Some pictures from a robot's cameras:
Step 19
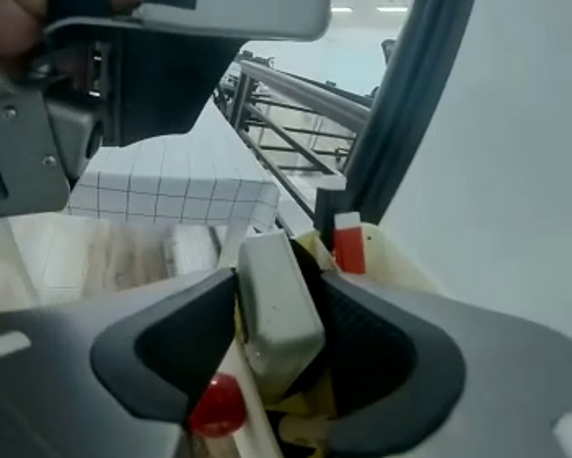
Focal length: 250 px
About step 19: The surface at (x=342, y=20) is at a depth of 12.8 feet.
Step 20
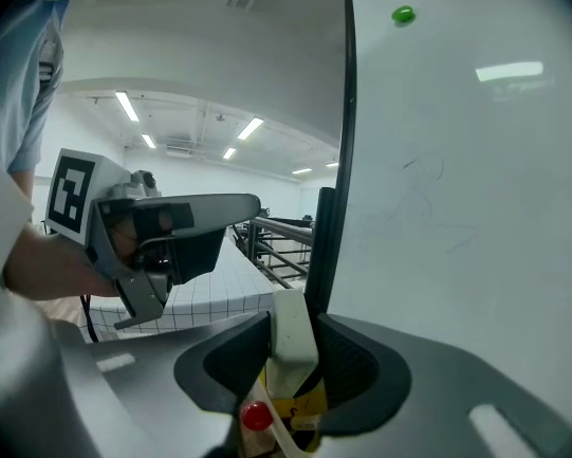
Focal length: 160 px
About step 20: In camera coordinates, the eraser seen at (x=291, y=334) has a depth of 0.3 feet.
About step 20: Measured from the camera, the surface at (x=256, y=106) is 4.9 feet away.
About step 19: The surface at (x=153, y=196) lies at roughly 1.9 feet from the camera.
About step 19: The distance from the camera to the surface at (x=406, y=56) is 0.4 feet.
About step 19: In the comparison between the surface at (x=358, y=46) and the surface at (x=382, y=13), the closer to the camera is the surface at (x=382, y=13).
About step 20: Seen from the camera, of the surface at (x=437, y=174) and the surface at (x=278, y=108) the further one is the surface at (x=278, y=108).
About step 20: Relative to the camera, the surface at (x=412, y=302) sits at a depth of 0.3 feet.
